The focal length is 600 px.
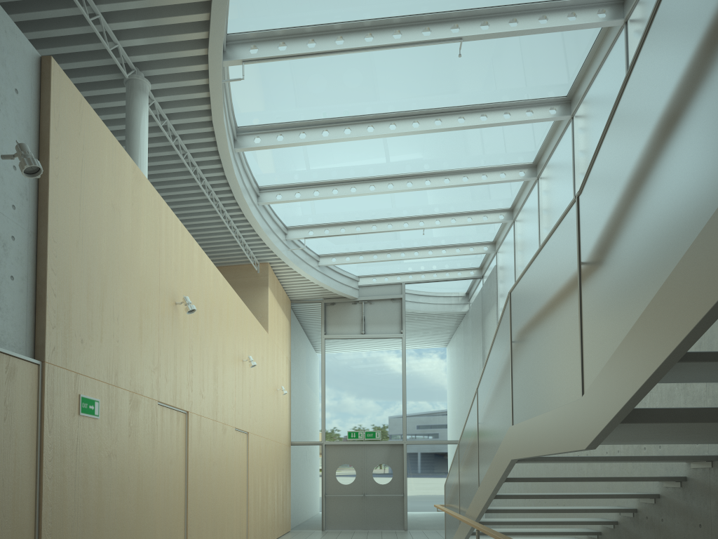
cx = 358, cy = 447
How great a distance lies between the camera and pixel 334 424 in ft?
47.8

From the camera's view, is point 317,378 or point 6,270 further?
point 317,378

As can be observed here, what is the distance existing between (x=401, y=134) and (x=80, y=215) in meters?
5.03

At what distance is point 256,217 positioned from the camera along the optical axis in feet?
31.5

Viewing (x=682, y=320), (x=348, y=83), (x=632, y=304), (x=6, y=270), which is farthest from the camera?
(x=348, y=83)

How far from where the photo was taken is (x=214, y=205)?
8.64 meters

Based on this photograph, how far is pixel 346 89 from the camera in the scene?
721 cm

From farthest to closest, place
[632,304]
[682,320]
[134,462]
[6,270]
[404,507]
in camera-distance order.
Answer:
[404,507]
[134,462]
[6,270]
[632,304]
[682,320]

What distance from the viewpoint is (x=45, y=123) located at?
3.97m

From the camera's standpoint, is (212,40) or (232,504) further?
(232,504)

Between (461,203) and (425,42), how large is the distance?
4.77 meters

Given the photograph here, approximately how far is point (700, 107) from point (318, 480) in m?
13.0

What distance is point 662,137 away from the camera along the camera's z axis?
6.69 feet

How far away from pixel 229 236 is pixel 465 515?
673cm

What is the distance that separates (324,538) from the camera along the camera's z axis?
12.6 m

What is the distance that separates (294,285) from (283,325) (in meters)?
0.92

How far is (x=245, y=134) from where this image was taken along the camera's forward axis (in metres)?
7.94

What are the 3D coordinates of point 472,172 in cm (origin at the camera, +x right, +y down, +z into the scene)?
(183, -440, 955)

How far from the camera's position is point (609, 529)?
21.5 feet

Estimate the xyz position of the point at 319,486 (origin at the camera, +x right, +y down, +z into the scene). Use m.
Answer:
(-0.96, 0.94, 14.51)

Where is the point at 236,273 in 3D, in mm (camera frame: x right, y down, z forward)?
(-2427, -3460, 11814)

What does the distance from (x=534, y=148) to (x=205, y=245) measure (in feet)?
18.8
